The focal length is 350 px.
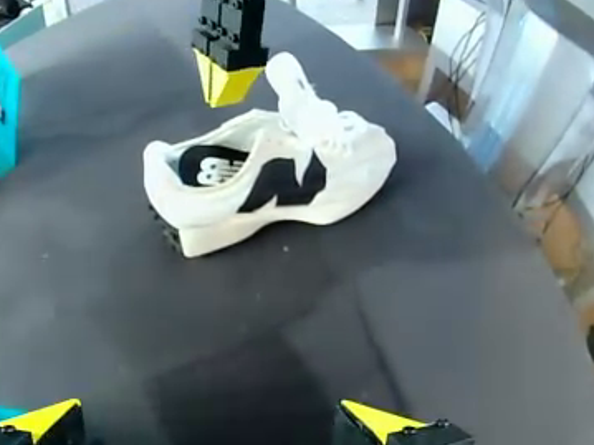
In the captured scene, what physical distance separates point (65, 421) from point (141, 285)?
30.2 centimetres

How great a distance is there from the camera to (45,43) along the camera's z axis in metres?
0.68

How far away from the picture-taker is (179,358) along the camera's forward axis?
31.2 centimetres

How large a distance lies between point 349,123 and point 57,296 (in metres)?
0.39

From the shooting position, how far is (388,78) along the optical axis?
0.57 m

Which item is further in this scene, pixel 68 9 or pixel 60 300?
pixel 68 9

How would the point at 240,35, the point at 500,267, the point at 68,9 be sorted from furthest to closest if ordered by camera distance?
the point at 68,9, the point at 500,267, the point at 240,35

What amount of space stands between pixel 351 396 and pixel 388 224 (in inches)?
7.83

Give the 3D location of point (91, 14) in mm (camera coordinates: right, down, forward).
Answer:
(-530, -637, 756)

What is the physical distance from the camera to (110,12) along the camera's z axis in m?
0.75

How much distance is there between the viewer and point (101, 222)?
1.276 feet

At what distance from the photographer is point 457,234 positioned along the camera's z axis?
1.349ft

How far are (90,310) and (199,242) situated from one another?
14.7 centimetres

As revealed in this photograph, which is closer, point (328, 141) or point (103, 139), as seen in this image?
point (328, 141)

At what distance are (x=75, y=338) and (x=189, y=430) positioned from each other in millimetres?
165

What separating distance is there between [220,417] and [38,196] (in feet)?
1.32

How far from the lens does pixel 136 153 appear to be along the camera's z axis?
0.45 m

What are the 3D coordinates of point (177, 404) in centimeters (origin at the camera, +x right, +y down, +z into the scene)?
(-10.8, 17.4, 28.8)

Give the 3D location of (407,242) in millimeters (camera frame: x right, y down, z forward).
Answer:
(131, 20, 399)

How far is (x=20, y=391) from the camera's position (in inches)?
10.49

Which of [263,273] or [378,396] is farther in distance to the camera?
[263,273]

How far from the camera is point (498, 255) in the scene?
15.77 inches

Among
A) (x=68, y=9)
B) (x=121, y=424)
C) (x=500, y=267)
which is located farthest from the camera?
(x=68, y=9)
